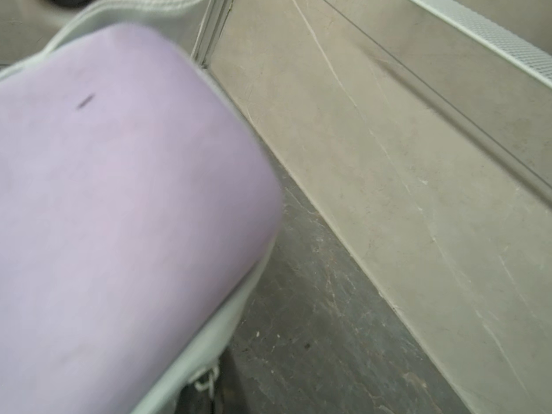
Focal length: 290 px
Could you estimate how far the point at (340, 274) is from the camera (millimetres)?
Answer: Close to 463 millimetres.
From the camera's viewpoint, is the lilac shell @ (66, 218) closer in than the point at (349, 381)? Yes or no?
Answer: yes
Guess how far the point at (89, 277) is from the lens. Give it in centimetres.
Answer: Estimated at 5.5 centimetres.
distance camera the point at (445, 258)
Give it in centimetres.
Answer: The camera is 44.6 centimetres from the point at (445, 258).
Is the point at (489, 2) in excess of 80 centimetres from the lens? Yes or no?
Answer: no
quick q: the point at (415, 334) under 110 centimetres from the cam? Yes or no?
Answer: yes
